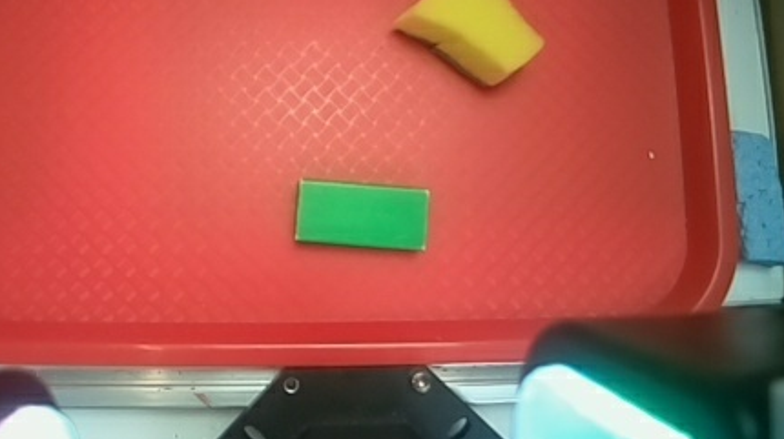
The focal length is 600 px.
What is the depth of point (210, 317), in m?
0.291
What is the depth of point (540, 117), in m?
0.302
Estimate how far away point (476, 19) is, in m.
0.280
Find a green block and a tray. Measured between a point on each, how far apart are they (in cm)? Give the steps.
Green block: at (363, 215), depth: about 28.3 cm
Tray: at (79, 117), depth: about 29.8 cm
Gap across the image: about 14.8 cm
Depth gap = 29.8 - 28.3 = 1.5 cm
Straight-line distance = sqrt(gap across the image^2 + depth gap^2) = sqrt(14.8^2 + 1.5^2) = 14.9 cm
